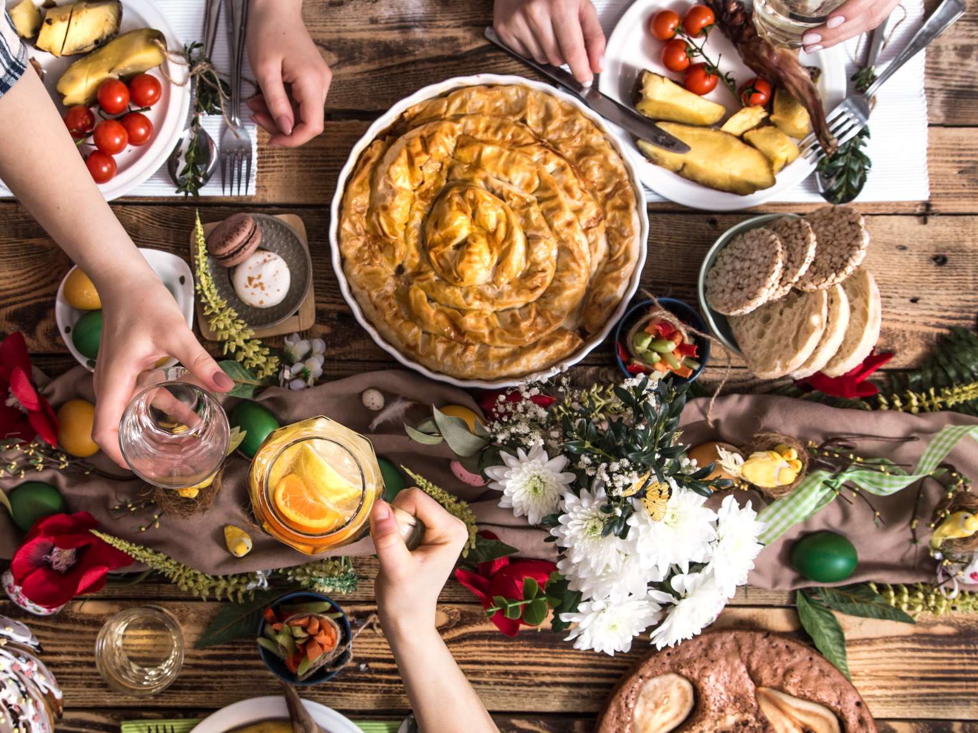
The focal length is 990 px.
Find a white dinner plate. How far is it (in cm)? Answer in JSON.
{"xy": [647, 56], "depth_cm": 94.3}
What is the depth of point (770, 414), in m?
0.93
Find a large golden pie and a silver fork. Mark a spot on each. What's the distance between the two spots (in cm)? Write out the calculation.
Large golden pie: pixel (489, 231), depth ≈ 89.5 cm
Silver fork: pixel (232, 109), depth ≈ 94.9 cm
Difference in the image plane ≈ 27.1 cm
Depth difference = 94.9 - 89.5 = 5.4 cm
Total distance = sqrt(difference in the image plane^2 + depth difference^2) = sqrt(27.1^2 + 5.4^2) = 27.6 cm
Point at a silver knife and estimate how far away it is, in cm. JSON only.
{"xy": [600, 102], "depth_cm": 92.7}
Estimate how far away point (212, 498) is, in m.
0.90
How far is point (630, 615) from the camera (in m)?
0.74
